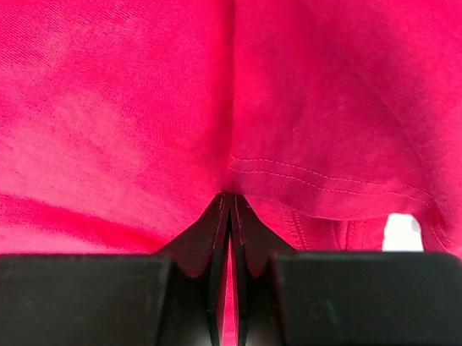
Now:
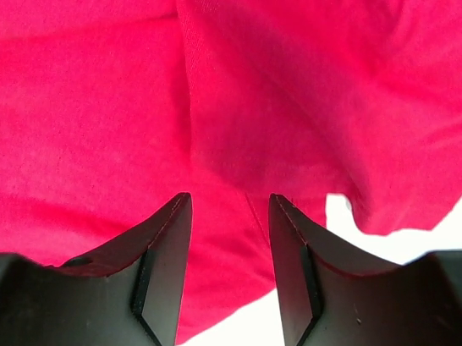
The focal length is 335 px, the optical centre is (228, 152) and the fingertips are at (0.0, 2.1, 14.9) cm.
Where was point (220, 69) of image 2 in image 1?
[283, 52]
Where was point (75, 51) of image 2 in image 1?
[80, 17]
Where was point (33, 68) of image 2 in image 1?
[21, 40]
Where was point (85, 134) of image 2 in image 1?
[93, 128]
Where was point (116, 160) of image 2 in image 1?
[132, 160]
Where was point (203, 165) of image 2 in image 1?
[243, 174]
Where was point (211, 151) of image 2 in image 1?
[256, 156]
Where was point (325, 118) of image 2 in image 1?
[416, 119]
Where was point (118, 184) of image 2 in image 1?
[133, 189]
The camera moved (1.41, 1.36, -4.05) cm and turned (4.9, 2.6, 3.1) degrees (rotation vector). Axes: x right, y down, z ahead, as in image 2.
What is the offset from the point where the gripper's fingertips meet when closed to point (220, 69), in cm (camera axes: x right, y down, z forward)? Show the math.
Same point in image 1: (283, 52)
Lens distortion: small
Corrected for the turn = (283, 52) rotated by (-4.9, -2.6, -3.1) degrees = (262, 81)
Parallax in x = 262 − 220 = 42 px
Pixels from centre = 262 − 228 = 34 px
Depth = (focal length × move right − pixels from centre × move ahead) / parallax = (335 × 1.41 − 34 × (-4.05)) / 42 = (472.35 − (-137.7)) / 42 = 610.05 / 42 = 14.5 cm
Right of the camera = (x − centre x) × depth / focal length = (220 − 228) × 14.5 / 335 = -0.3 cm
Down from the camera = (y − centre y) × depth / focal length = (69 − 152) × 14.5 / 335 = -3.6 cm
From the fingertips = (right, down, depth) − fingertips = (-0.3, -3.6, 14.5) − (0.0, 2.1, 14.9) = (-0.3, -5.7, -0.4) cm
Would closing now pinch that exact spot? no
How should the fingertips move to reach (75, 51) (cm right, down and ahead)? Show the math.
Same point in image 1: (80, 17)
Lens distortion: small
Corrected for the turn = (80, 17) rotated by (-4.9, -2.6, -3.1) degrees = (60, 55)
Parallax in x = 60 − 75 = -15 px
Pixels from centre = 60 − 228 = -168 px
Depth = (focal length × move right − pixels from centre × move ahead) / parallax = (335 × 1.41 − (-168) × (-4.05)) / (-15) = (472.35 − 680.4) / (-15) = -208.05 / (-15) = 13.9 cm
Right of the camera = (x − centre x) × depth / focal length = (75 − 228) × 13.9 / 335 = -6.3 cm
Down from the camera = (y − centre y) × depth / focal length = (51 − 152) × 13.9 / 335 = -4.2 cm
From the fingertips = (right, down, depth) − fingertips = (-6.3, -4.2, 13.9) − (0.0, 2.1, 14.9) = (-6.3, -6.3, -1.0) cm
Would closing now pinch that exact spot? no
